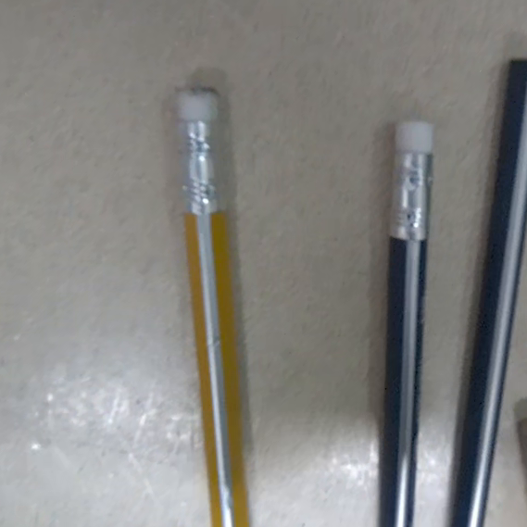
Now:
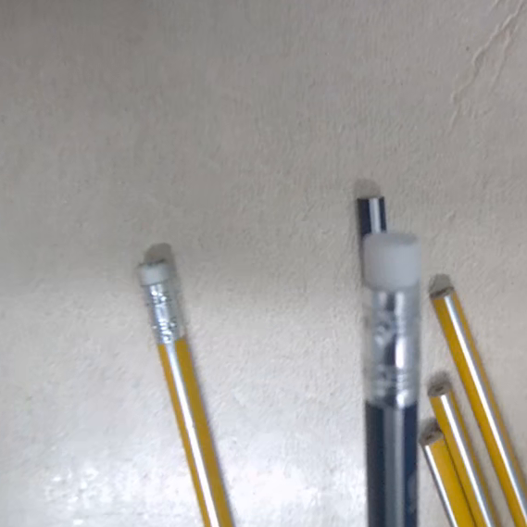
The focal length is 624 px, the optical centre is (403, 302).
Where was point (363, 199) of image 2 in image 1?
[520, 62]
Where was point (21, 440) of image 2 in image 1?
out of view
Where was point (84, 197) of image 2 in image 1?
out of view
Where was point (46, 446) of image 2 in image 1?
[6, 332]
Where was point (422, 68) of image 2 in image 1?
out of view
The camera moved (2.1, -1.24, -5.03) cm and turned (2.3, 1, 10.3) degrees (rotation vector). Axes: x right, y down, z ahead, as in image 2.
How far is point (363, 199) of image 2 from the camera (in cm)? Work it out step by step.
In image 1: (520, 62)
Lens distortion: small, but non-square pixels can throw off triangulation
Estimated depth ≈ 15.8 cm
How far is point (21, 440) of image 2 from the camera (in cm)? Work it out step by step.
In image 1: out of view, so can't triangulate
Estimated depth ≈ 15.7 cm
